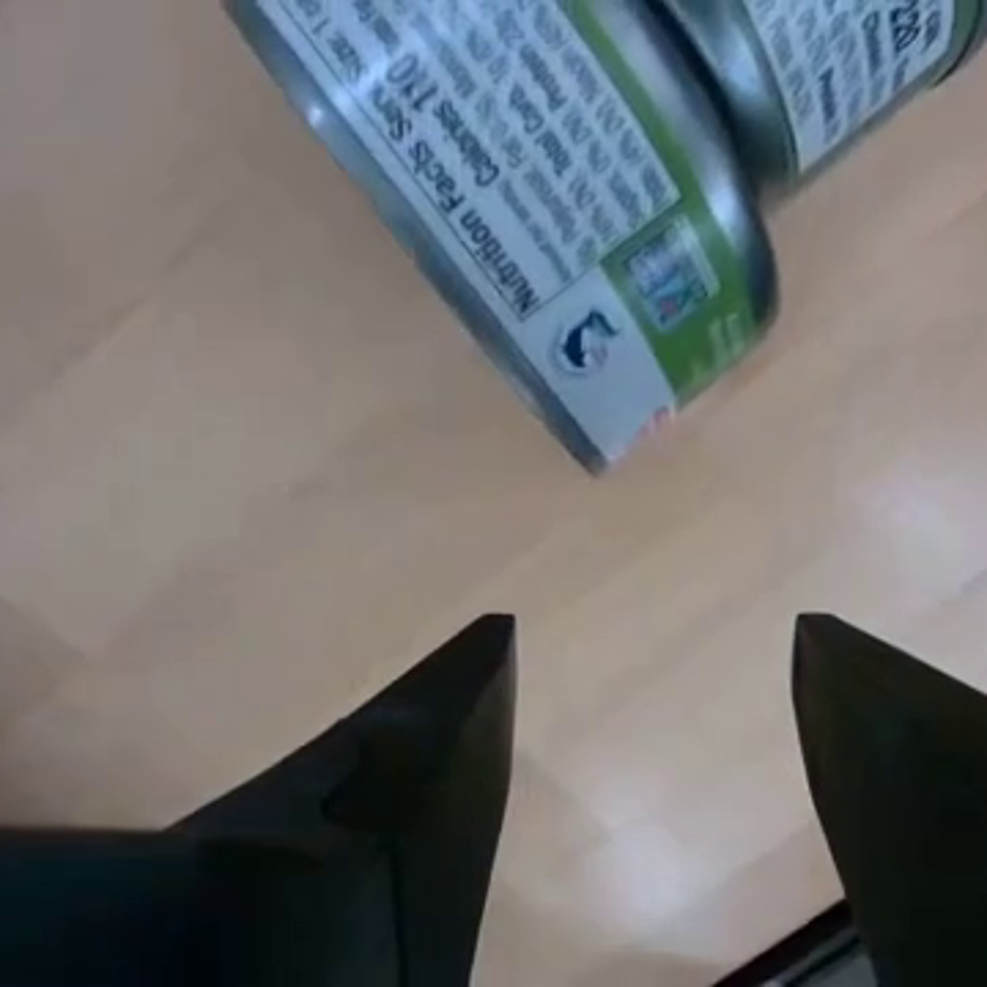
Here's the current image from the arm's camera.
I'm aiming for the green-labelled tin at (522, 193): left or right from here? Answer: Left.
